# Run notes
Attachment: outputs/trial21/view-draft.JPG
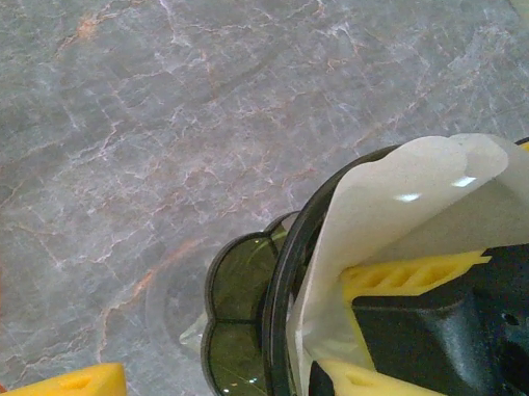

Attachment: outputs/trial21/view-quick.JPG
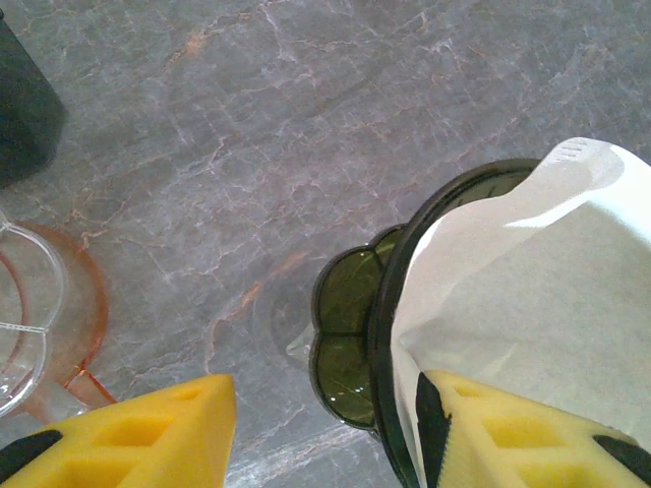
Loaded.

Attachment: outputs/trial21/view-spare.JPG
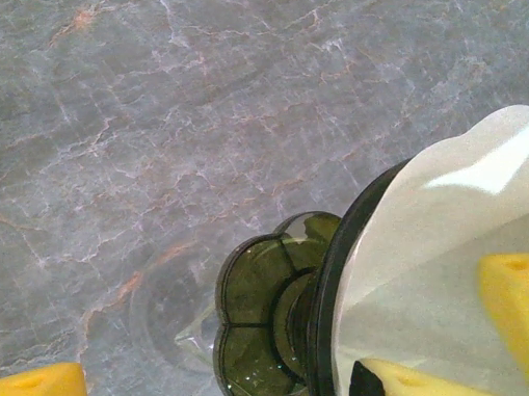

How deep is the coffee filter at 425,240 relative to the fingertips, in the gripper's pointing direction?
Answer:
The remaining forward travel before the fingers are even with the coffee filter at 425,240 is 3.9 cm.
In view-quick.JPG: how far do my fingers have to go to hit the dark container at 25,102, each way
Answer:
Expressed in the hand's own frame, the displacement to the dark container at 25,102 is 15.7 cm left, 4.9 cm up and 14.6 cm forward.
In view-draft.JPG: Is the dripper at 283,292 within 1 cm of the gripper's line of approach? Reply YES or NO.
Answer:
NO.
